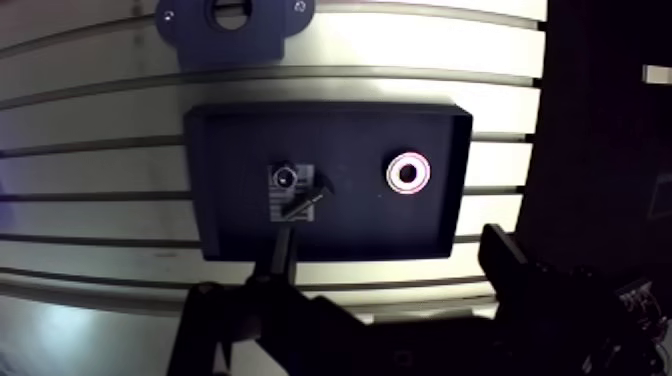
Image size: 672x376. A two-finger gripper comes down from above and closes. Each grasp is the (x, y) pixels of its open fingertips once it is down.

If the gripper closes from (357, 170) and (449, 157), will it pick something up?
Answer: No

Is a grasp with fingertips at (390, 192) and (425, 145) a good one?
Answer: Yes

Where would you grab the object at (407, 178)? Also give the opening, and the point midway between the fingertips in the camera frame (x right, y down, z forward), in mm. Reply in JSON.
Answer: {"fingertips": [[375, 185], [433, 150]], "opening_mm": 55, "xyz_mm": [67, -19, 305]}

